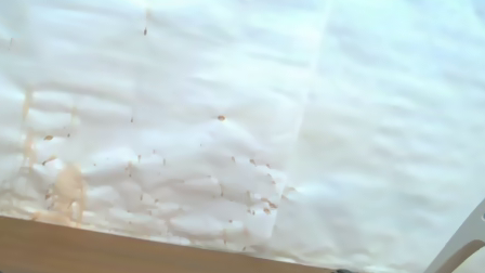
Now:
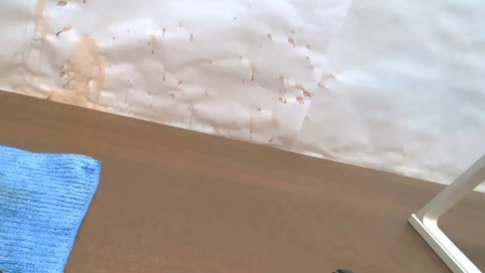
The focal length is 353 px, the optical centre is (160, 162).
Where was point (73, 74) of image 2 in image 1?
[57, 197]
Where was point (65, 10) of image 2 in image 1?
[51, 143]
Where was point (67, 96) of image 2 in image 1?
[51, 217]
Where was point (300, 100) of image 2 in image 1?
[267, 211]
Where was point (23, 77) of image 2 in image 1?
[10, 201]
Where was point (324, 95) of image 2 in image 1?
[288, 206]
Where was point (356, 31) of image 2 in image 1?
[308, 151]
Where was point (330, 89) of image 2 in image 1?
[293, 200]
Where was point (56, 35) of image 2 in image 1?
[43, 164]
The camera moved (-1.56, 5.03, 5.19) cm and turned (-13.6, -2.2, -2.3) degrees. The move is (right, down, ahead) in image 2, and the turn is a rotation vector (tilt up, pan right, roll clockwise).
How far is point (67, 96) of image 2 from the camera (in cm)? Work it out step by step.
In image 1: (51, 217)
Lens distortion: small
With the camera's turn undone = (51, 217) rotated by (13.6, 2.2, 2.3) degrees = (66, 129)
Parallax in y = 129 − 96 = 33 px
Pixels from centre = 129 − 162 = -33 px
Depth = (focal length × move down − pixels from centre × move ahead) / parallax = (353 × 5.03 − (-33) × 5.19) / 33 = (1775.59 − (-171.27)) / 33 = 1946.86 / 33 = 59.0 cm
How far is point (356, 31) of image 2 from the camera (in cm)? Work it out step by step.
In image 1: (308, 151)
Lens distortion: small
With the camera's turn undone = (308, 151) rotated by (13.6, 2.2, 2.3) degrees = (332, 71)
Parallax in y = 71 − 31 = 40 px
Pixels from centre = 71 − 162 = -91 px
Depth = (focal length × move down − pixels from centre × move ahead) / parallax = (353 × 5.03 − (-91) × 5.19) / 40 = (1775.59 − (-472.29)) / 40 = 2247.88 / 40 = 56.2 cm
